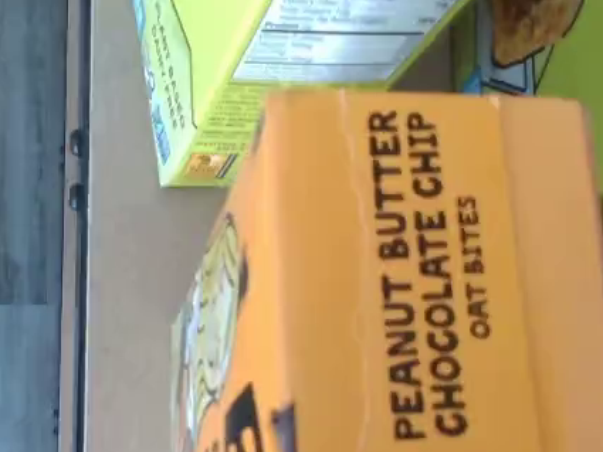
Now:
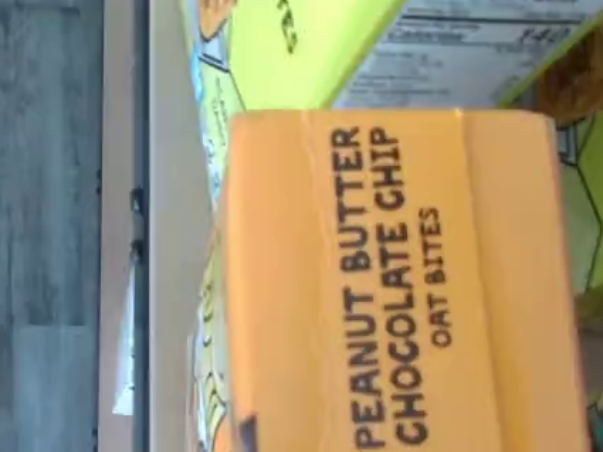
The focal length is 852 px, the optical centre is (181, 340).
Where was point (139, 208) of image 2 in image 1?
[78, 152]
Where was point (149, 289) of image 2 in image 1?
[85, 235]
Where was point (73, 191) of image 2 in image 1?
[36, 168]
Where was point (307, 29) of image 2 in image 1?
out of view
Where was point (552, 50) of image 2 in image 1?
out of view
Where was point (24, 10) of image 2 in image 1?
out of view
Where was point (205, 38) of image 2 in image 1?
out of view
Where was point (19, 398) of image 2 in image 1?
out of view
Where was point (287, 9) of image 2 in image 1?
out of view
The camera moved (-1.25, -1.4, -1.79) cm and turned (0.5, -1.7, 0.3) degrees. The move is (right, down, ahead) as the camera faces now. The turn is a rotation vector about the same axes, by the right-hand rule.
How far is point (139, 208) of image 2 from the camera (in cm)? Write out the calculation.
Match in image 1: (78, 152)
Lens distortion: small
Without the rotation = (78, 152) rotated by (-0.5, 1.7, -0.3) degrees = (103, 161)
Parallax in y = 161 − 208 = -47 px
Pixels from centre = 161 − 340 = -179 px
Depth = (focal length × move down − pixels from centre × move ahead) ÷ parallax = (852 × (-1.4) − (-179) × (-1.79)) ÷ (-47) = (-1192.8 − 320.41) ÷ (-47) = -1513.21 ÷ (-47) = 32.2 cm
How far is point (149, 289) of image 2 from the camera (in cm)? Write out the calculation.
Match in image 1: (85, 235)
Lens distortion: small
Without the rotation = (85, 235) rotated by (-0.5, 1.7, -0.3) degrees = (110, 243)
Parallax in y = 243 − 289 = -46 px
Pixels from centre = 243 − 340 = -97 px
Depth = (focal length × move down − pixels from centre × move ahead) ÷ parallax = (852 × (-1.4) − (-97) × (-1.79)) ÷ (-46) = (-1192.8 − 173.63) ÷ (-46) = -1366.43 ÷ (-46) = 29.7 cm
